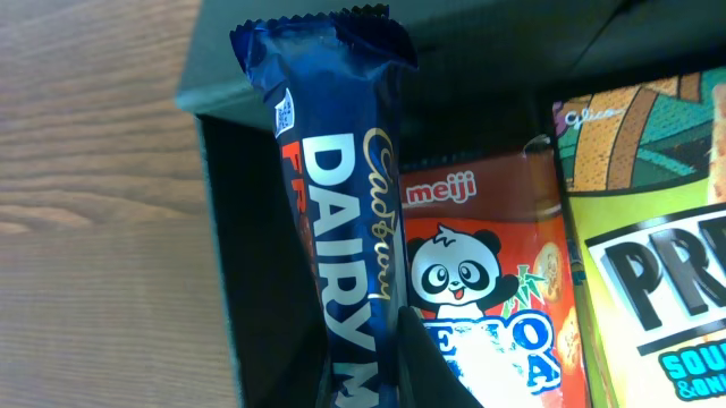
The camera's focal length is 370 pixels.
Input: Need depth of point (495, 356) from the camera.
Output: Approximately 121 mm.
Input: Let me know the depth of point (596, 100).
Output: Approximately 125 mm.
Input: please estimate depth for point (577, 295)
Output: Approximately 125 mm.
Input: depth from camera for point (580, 96)
Output: Approximately 128 mm.
Input: the camera and point (64, 222) more than 200 mm apart?
Output: Yes.
Input: Distance between point (495, 356) and point (596, 100) please
Output: Approximately 93 mm.
Input: Is point (104, 387) in front of point (361, 105), as seen from the camera?
Output: No.
Input: Find the distance between point (361, 105) and point (577, 295).
Output: Approximately 107 mm.
